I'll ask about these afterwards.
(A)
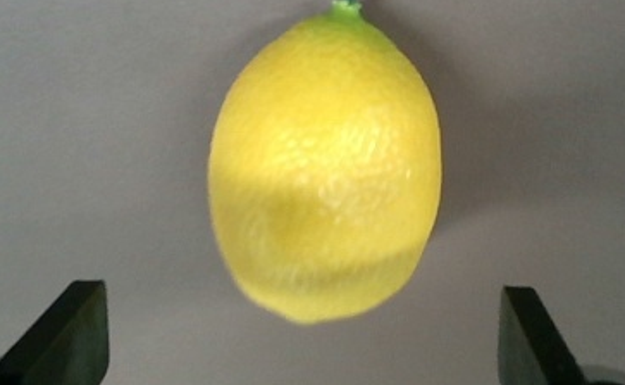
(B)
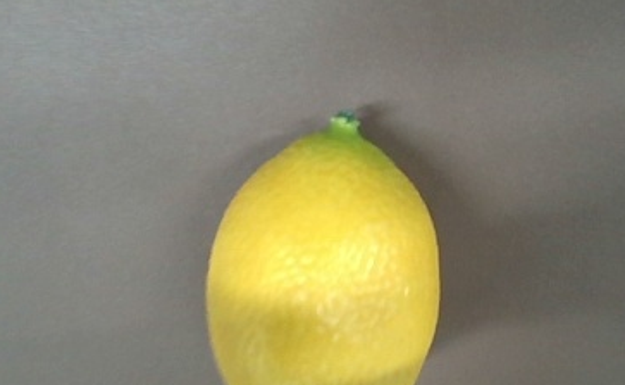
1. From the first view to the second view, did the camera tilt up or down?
up
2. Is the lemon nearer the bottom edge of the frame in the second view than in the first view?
yes
